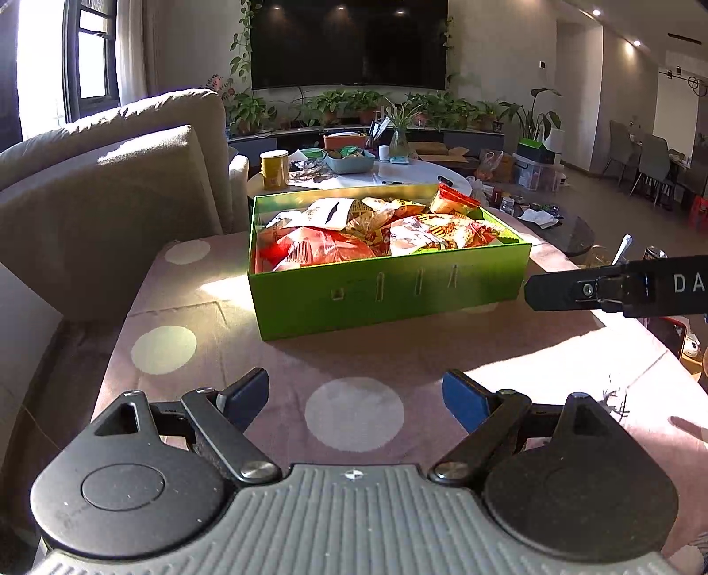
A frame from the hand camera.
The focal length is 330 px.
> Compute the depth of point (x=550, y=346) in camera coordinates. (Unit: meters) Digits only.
0.279
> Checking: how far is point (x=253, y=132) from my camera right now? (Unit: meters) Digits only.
2.152
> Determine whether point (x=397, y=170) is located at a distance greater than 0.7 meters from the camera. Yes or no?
yes
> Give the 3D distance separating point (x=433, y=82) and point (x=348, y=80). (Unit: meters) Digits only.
0.755
